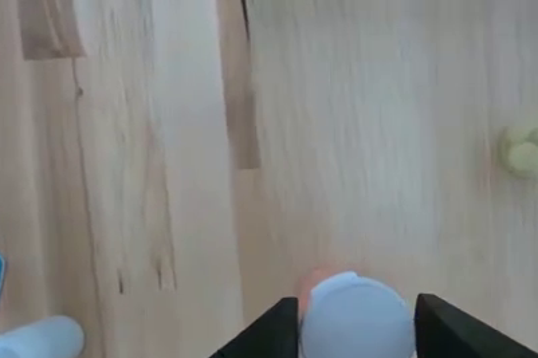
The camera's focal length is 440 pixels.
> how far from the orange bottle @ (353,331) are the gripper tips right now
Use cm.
1.1
